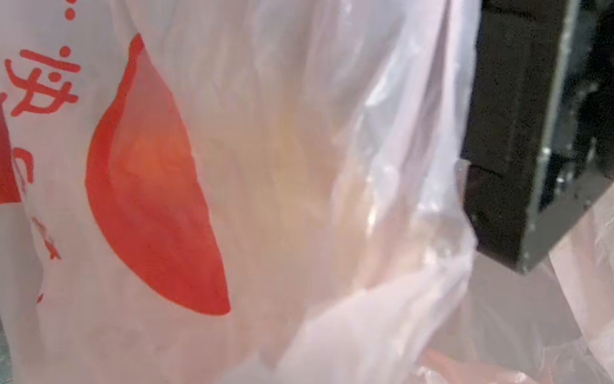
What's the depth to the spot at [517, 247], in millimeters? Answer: Approximately 88mm.
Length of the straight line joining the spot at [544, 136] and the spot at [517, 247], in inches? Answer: About 0.8in apart.
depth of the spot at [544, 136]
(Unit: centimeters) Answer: About 7.9cm.
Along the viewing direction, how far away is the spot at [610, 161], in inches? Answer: 3.7in.
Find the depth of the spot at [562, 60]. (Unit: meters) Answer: It's 0.072m away.
